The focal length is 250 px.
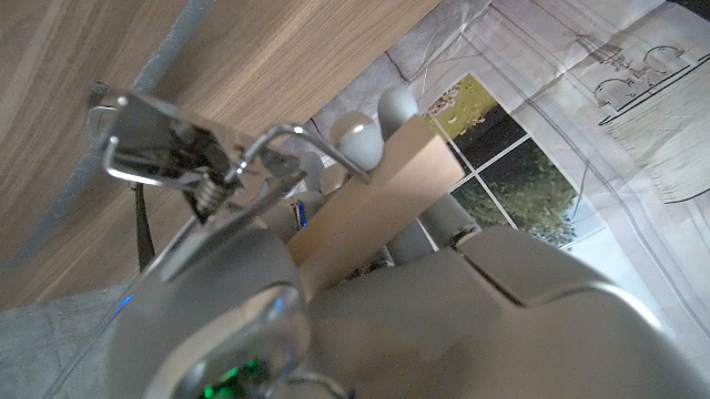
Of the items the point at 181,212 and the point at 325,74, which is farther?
the point at 181,212

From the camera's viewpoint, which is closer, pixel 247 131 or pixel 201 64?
pixel 201 64

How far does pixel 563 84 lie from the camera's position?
1.013 feet

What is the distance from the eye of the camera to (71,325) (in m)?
0.605

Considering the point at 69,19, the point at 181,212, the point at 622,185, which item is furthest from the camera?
the point at 181,212

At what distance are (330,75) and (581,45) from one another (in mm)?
346

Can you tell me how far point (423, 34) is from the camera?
1.382 ft

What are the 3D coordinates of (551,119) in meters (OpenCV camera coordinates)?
(0.252, -0.099, 0.308)

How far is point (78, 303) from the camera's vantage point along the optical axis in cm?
63.2

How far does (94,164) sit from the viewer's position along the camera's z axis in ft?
1.115

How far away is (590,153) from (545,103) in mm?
76

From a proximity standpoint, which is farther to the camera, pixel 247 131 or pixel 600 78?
pixel 247 131

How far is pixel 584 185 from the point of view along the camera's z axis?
29.0cm

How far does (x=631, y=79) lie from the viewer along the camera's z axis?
28.0cm

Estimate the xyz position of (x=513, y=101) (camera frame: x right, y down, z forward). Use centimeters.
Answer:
(22.1, -13.0, 33.4)

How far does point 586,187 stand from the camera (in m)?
0.289

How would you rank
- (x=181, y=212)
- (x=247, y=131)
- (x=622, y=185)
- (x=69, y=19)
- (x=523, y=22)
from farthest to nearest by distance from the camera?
1. (x=181, y=212)
2. (x=247, y=131)
3. (x=523, y=22)
4. (x=622, y=185)
5. (x=69, y=19)

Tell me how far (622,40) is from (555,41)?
6.4cm

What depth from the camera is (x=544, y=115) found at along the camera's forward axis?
1.023 feet

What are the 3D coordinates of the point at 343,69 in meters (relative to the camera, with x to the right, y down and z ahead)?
(-0.011, -0.219, 0.430)

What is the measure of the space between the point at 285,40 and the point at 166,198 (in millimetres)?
374

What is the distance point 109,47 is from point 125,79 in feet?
0.118

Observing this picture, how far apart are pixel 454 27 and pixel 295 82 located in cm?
26.8
